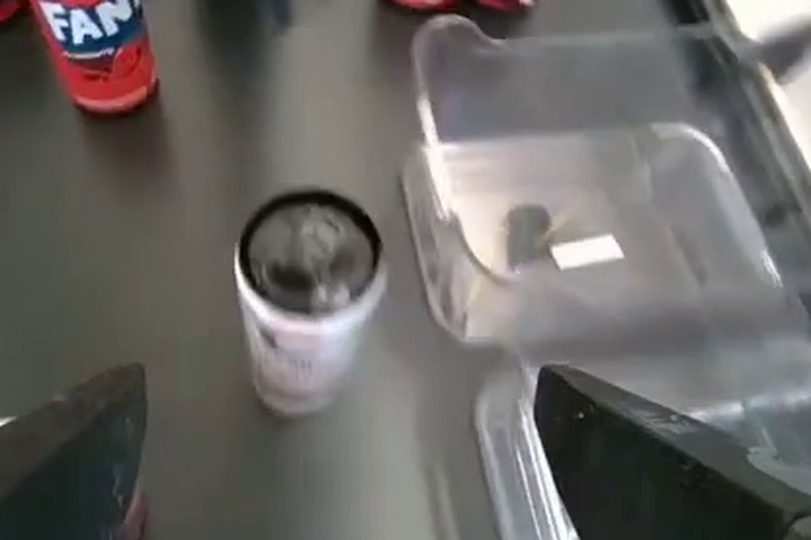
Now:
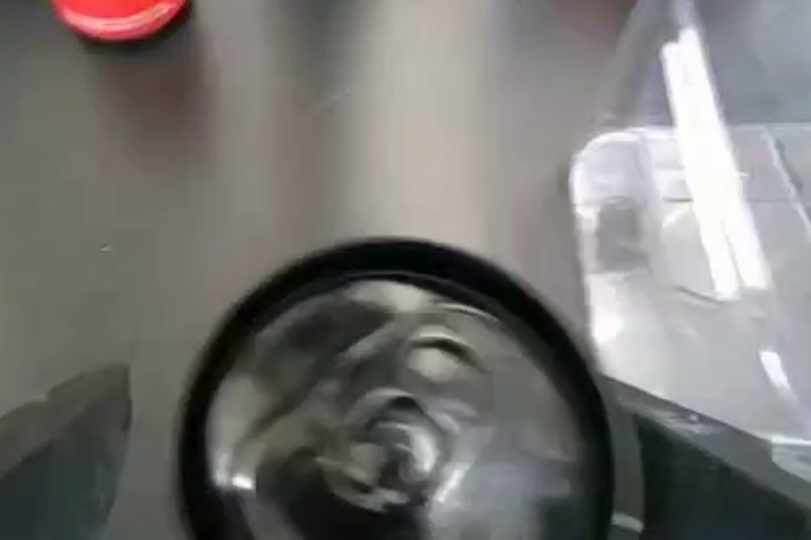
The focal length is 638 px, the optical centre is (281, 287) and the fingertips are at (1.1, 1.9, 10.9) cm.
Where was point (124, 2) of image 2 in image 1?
[116, 90]
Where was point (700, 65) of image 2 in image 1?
[429, 113]
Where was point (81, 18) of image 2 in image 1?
[88, 101]
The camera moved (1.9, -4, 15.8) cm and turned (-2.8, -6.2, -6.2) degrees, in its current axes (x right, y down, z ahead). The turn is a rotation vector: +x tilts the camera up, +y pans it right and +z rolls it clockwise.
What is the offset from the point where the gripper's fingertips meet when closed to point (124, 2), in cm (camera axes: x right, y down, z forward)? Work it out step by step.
Match in image 1: (116, 90)
Lens distortion: small
Without the rotation = (116, 90) rotated by (2.8, 6.2, 6.2) degrees = (209, 47)
Disparity in x = 209 - 124 = 85 px
Pixels from centre = 209 - 281 = -72 px
Depth = (focal length · move right - pixels from centre · move ahead) / disparity = (638 · 1.9 - (-72) · 15.8) / 85 = (1212.2 - (-1137.6)) / 85 = 2349.8 / 85 = 27.6 cm
Right of the camera = (x - centre x) · depth / focal length = (124 - 281) · 27.6 / 638 = -6.8 cm
Down from the camera = (y - centre y) · depth / focal length = (2 - 287) · 27.6 / 638 = -12.3 cm
From the fingertips = (right, down, depth) - fingertips = (-6.8, -12.3, 27.6) - (1.1, 1.9, 10.9) = (-7.9, -14.2, 16.7) cm
Between the fingers? no
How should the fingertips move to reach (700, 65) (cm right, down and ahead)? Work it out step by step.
Match in image 1: (429, 113)
Lens distortion: small
Without the rotation = (429, 113) rotated by (2.8, 6.2, 6.2) degrees = (527, 94)
Disparity in x = 527 - 700 = -173 px
Pixels from centre = 527 - 281 = 246 px
Depth = (focal length · move right - pixels from centre · move ahead) / disparity = (638 · 1.9 - 246 · 15.8) / (-173) = (1212.2 - 3886.8) / (-173) = -2674.6 / (-173) = 15.5 cm
Right of the camera ≈ 10.3 cm
Down from the camera ≈ -5.5 cm
From the fingertips = (right, down, depth) - fingertips = (10.3, -5.5, 15.5) - (1.1, 1.9, 10.9) = (9.2, -7.4, 4.6) cm
Between the fingers? no
